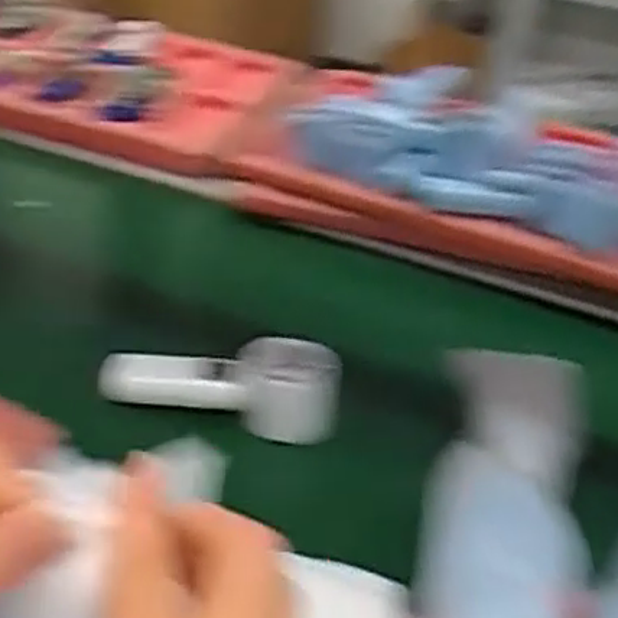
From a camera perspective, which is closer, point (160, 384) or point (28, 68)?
point (160, 384)

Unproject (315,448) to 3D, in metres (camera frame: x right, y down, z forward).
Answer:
(0.003, 0.098, 0.675)

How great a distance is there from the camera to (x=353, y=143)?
91.6 centimetres

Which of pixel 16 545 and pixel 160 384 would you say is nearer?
pixel 16 545

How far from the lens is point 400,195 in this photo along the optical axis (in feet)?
2.89

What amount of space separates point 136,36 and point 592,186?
63.1 cm

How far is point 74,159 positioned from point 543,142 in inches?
19.83

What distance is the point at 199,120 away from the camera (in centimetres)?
105.3

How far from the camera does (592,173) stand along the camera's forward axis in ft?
2.90

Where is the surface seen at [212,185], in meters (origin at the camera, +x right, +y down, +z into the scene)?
(-0.102, -0.132, 0.953)

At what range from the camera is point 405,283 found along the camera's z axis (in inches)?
35.35

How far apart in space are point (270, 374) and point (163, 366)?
0.08 metres

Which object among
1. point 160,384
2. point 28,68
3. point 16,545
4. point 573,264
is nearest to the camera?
point 16,545

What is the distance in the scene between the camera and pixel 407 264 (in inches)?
35.35

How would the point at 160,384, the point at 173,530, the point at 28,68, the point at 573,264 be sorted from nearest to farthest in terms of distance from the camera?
the point at 173,530 → the point at 160,384 → the point at 573,264 → the point at 28,68

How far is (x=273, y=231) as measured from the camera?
0.92 m

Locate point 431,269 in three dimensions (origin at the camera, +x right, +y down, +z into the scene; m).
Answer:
(0.116, -0.041, 0.895)

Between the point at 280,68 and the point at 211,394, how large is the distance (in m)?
0.62

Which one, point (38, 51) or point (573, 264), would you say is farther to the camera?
point (38, 51)

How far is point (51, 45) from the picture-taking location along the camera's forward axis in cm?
111.7

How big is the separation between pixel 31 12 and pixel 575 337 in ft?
2.65

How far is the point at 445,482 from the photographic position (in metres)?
0.54

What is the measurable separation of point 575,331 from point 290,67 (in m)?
0.52
